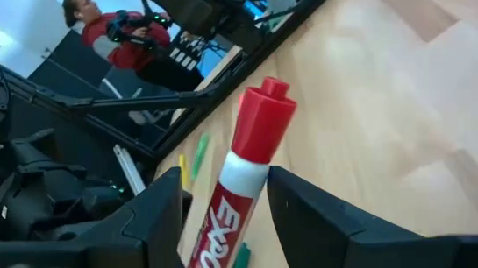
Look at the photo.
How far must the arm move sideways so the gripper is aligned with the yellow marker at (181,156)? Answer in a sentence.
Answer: It's 2.0 inches to the left.
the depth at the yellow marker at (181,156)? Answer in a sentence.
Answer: It's roughly 21.7 inches from the lens.
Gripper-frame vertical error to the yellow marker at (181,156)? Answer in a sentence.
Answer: Move 7.1 inches down.
